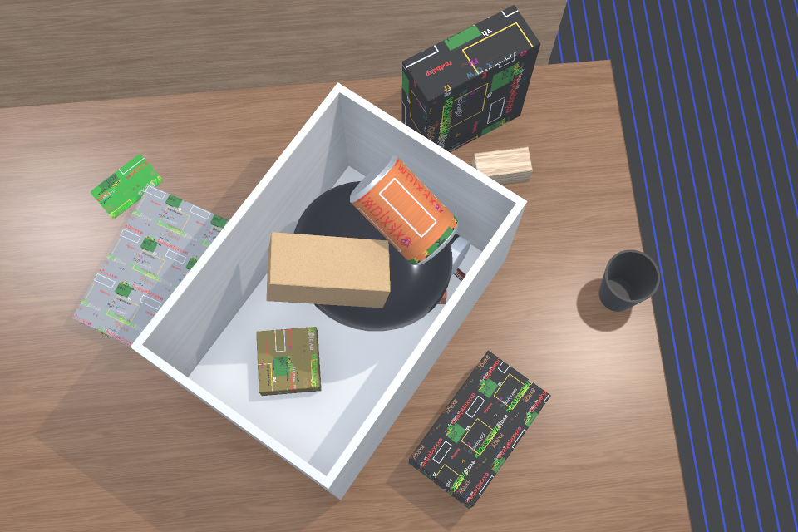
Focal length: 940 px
Operator: Estimate the distance between the camera and the box @ (479, 429). In m, please. Roughly is fine. Just the number.
Robot: 1.1
Operator: Estimate the distance between the camera and the point at (411, 394). In m, please. Roughly is fine. Just the number.
Robot: 1.2
Operator: Estimate the distance between the camera and the book @ (147, 264). In m, please. Roughly is fine. Just the number.
Robot: 1.2
Operator: Estimate the distance between the camera and the point at (457, 460). In m, please. Roughly is fine. Just the number.
Robot: 1.1
Operator: Estimate the distance between the camera and the point at (726, 529). In m, please. Roughly is fine. Just the number.
Robot: 2.0
